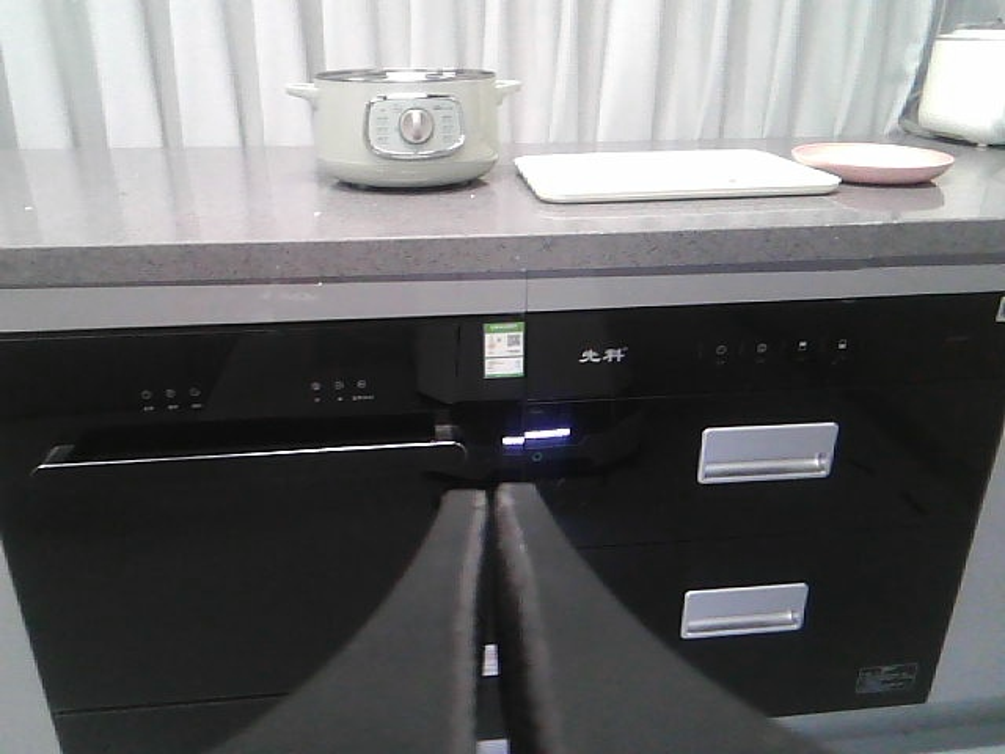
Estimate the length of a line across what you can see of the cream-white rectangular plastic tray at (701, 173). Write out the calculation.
Actual size: about 38.2 cm
Edges: (525, 179), (819, 170)
Size in pixels = sqrt((819 - 525)^2 + (179 - 170)^2) = 294 px
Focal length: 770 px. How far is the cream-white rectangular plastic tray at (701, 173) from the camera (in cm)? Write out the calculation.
Distance from the camera = focal length * actual size / size in pixels = 770 * 38.2 / 294 = 100.0 cm
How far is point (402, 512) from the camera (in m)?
0.91
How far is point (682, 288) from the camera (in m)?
0.84
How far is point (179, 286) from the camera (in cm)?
78.0
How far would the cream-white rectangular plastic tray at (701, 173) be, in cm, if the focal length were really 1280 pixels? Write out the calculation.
Distance from the camera = focal length * actual size / size in pixels = 1280 * 38.2 / 294 = 166.3 cm
